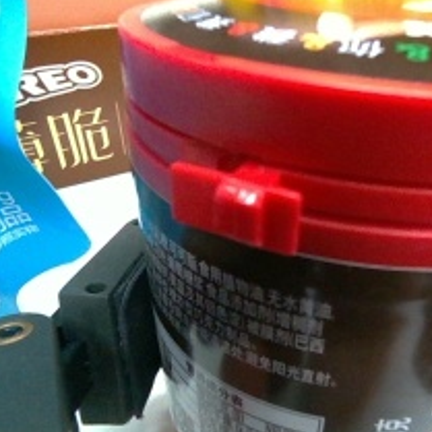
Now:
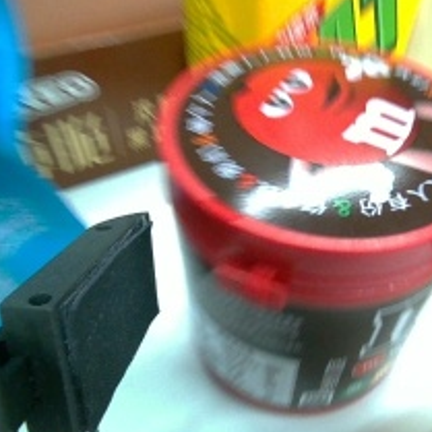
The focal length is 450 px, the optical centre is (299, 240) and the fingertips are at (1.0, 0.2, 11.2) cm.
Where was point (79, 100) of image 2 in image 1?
[78, 86]
